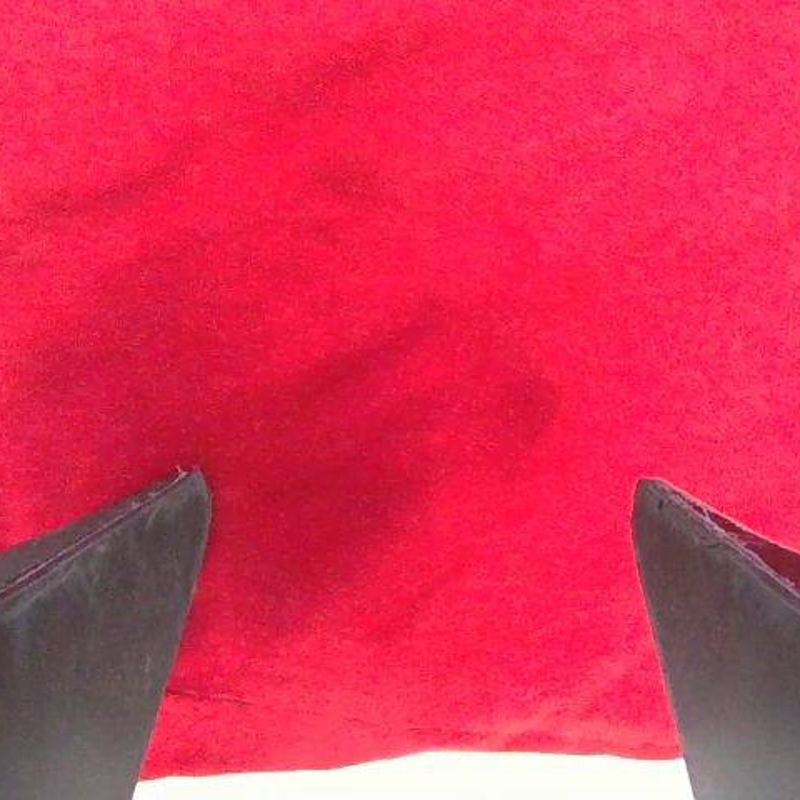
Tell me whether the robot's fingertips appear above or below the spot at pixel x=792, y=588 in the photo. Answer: Above.
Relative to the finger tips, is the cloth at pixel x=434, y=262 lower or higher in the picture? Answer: Higher.
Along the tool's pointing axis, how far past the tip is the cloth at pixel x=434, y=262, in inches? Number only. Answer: 1.5
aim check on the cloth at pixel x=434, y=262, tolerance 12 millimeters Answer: No.
